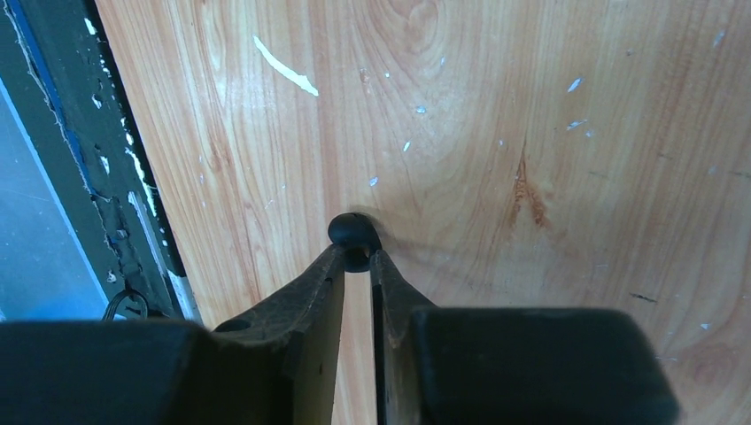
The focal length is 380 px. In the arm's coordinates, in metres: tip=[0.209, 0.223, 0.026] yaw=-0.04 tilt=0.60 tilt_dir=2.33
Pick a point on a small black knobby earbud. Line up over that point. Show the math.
Small black knobby earbud: at (349, 230)
Where the gripper would land: (366, 245)
Error right in the picture ≈ -0.007 m
Error up in the picture ≈ 0.006 m
Picture right, in the arm's axes = (cos(yaw), sin(yaw)) = (cos(-0.04), sin(-0.04)) = (0.999, -0.040)
Picture up, in the arm's axes = (-sin(yaw), cos(yaw)) = (0.040, 0.999)
Move = error right × picture right + error up × picture up = -0.007 × (0.999, -0.040) + 0.006 × (0.040, 0.999) = (-0.007, 0.006) m
Goal = tip + move = (0.209, 0.223) + (-0.007, 0.006) = (0.202, 0.229) m
Distance to move = √((-0.007)² + 0.006²) = 0.009 m
Lined up before the move (within 0.02 m)? 0.009 < 0.02, so yes
